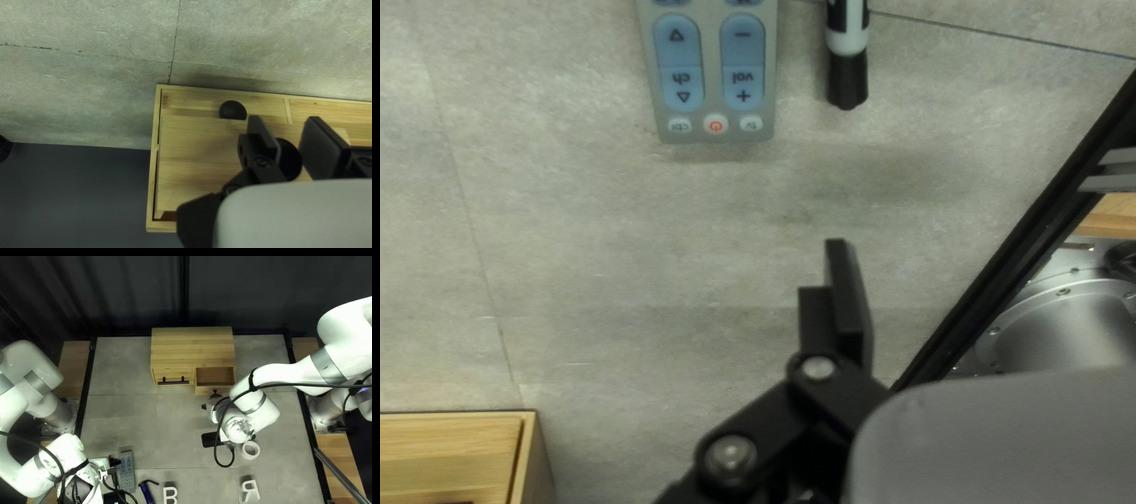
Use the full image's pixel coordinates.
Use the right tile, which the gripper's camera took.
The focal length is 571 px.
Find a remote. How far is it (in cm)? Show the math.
Position in the image: (709, 66)
Opposite edges: (644, 51), (776, 51)
Size in pixels = 776 − 644 = 132 px
Physical size ≈ 4.6 cm
Depth = focal length × physical size / size in pixels = 571 × 4.6 / 132 = 19.9 cm
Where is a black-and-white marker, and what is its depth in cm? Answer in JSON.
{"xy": [847, 43], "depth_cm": 21.2}
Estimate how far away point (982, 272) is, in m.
0.37
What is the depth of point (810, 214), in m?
0.31
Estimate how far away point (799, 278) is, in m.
0.35
